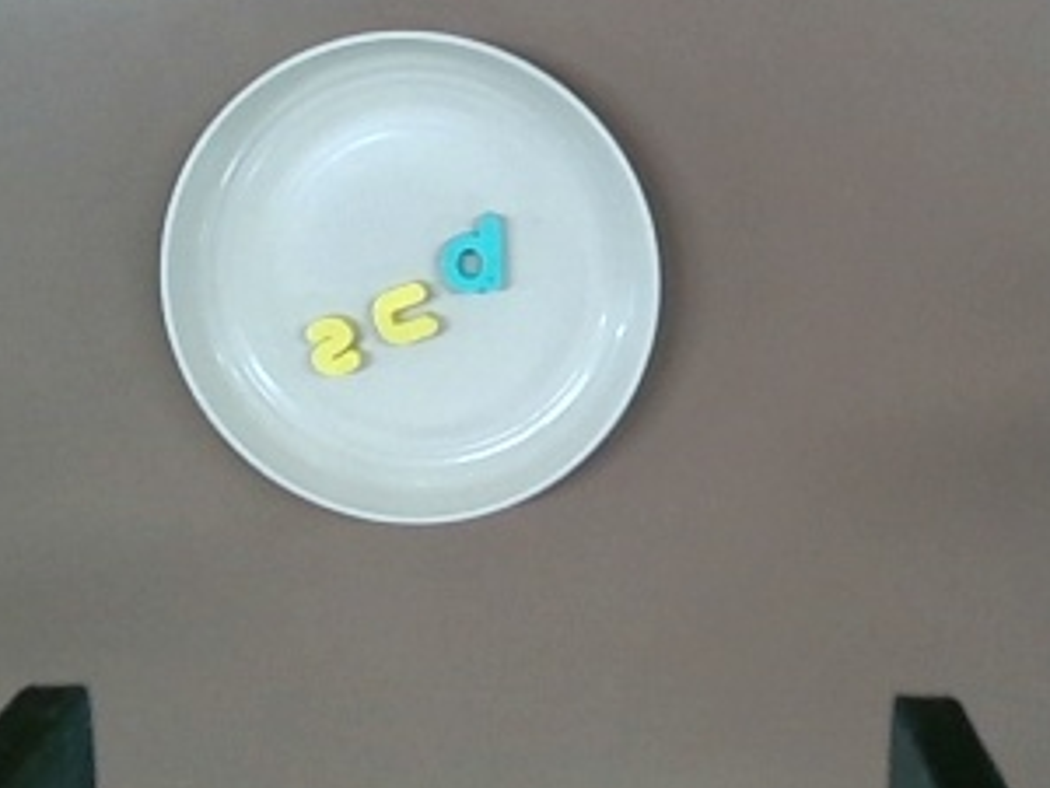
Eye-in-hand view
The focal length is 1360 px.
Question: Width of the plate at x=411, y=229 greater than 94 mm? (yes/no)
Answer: yes

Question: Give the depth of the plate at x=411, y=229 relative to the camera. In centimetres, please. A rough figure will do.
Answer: 55

